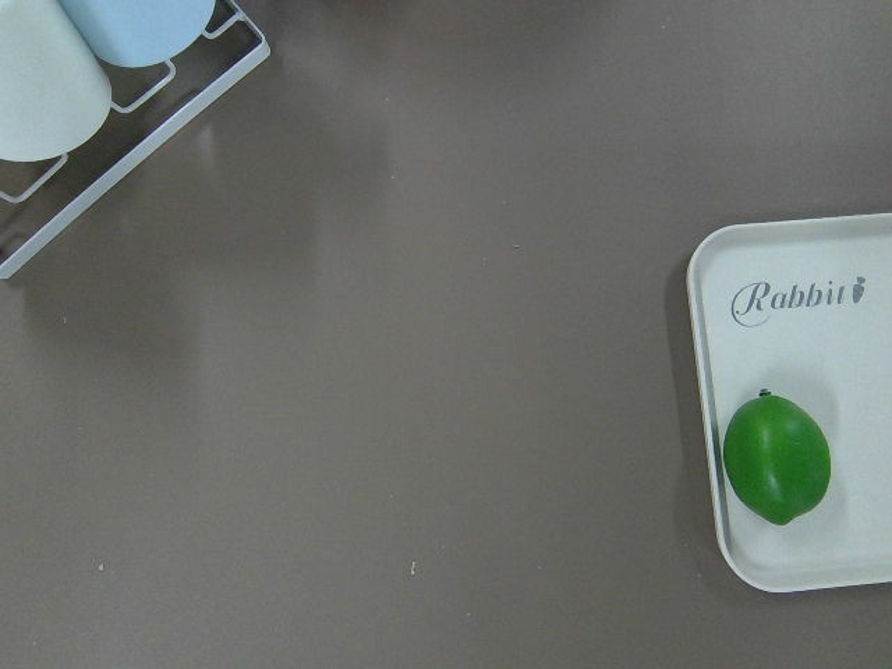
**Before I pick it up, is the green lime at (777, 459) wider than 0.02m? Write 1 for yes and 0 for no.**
1

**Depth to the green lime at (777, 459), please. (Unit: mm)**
roughly 354mm

